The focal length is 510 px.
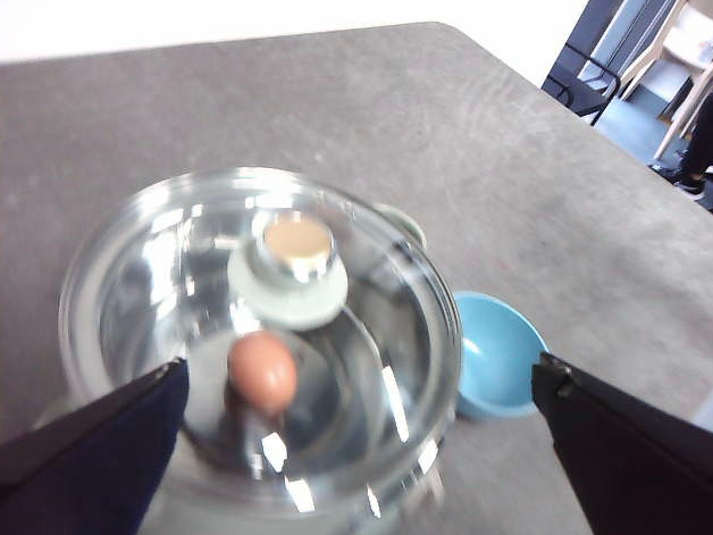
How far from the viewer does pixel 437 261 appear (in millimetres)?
587

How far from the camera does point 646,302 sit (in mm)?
636

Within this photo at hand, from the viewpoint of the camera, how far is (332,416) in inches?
14.63

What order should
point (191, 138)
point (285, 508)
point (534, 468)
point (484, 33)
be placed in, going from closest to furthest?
point (285, 508), point (534, 468), point (191, 138), point (484, 33)

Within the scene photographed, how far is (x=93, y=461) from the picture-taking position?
92mm

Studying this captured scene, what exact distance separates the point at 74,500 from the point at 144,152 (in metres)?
0.55

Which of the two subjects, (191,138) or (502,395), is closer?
(502,395)

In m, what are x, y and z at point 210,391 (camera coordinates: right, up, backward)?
(-0.106, -0.090, -0.377)

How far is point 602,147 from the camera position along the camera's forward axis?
88.4 cm

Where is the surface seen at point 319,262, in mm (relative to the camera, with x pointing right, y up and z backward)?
(-20, 2, -278)

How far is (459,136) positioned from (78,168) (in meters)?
0.52

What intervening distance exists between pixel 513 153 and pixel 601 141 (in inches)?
8.66

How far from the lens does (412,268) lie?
0.38 meters

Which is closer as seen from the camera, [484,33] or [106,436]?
[106,436]

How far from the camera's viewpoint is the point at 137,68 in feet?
2.23

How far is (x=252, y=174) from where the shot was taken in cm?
38.9

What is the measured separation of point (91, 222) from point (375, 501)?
15.03 inches

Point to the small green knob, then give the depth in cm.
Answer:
(288,262), 27.3 cm
